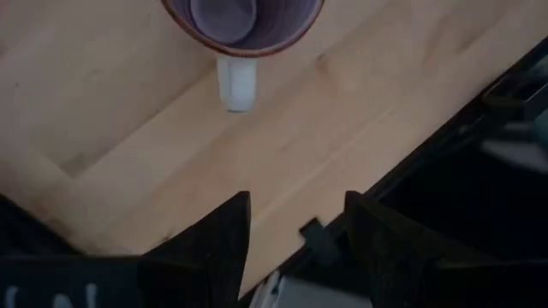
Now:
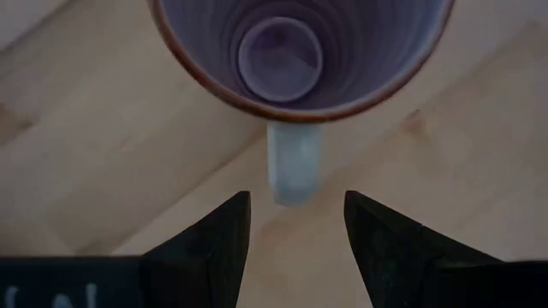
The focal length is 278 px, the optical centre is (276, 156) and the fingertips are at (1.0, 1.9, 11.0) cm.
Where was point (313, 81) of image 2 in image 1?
[251, 25]
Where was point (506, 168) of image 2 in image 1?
[384, 96]
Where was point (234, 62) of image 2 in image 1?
[187, 9]
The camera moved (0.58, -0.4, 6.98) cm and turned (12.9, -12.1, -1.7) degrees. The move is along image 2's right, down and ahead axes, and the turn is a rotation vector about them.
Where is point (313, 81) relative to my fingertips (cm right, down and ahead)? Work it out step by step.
Match in image 1: (251, 25)
Lens distortion: small, but the point shifts too little to triangulate reliably
Depth ≈ 17.8 cm
Right of the camera = (x - centre x) * depth / focal length = (313 - 276) * 17.8 / 278 = 2.4 cm
Down from the camera = (y - centre y) * depth / focal length = (81 - 156) * 17.8 / 278 = -4.8 cm
From the fingertips = (right, down, depth) - fingertips = (2.4, -4.8, 17.8) - (1.0, 1.9, 11.0) = (1.4, -6.7, 6.8) cm
Is that point where the fingertips would close? no
